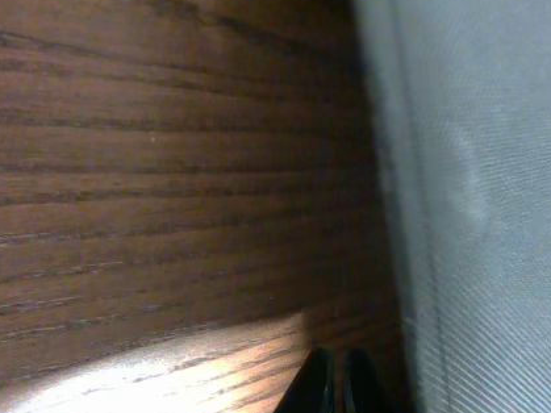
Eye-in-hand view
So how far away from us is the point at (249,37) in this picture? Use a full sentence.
Looking through the camera, the point at (249,37) is about 0.086 metres away.
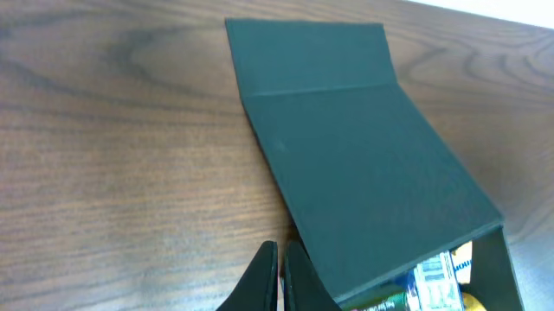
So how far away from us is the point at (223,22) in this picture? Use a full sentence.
Looking through the camera, the point at (223,22) is about 0.264 metres away.
